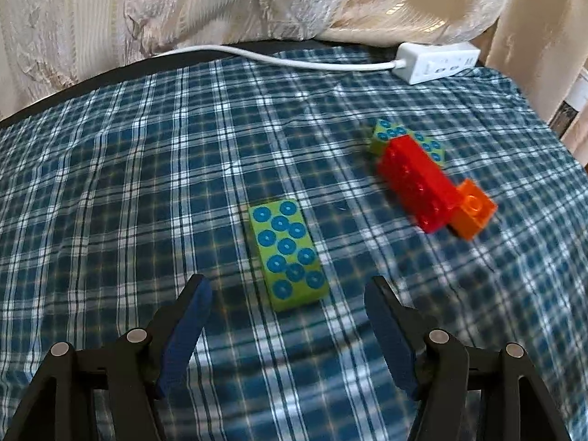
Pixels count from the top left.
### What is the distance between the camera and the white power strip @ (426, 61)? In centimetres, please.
27.2

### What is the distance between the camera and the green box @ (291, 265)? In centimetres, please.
14.4

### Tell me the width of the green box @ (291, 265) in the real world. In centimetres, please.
2.9

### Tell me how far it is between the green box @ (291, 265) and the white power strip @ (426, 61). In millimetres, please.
287

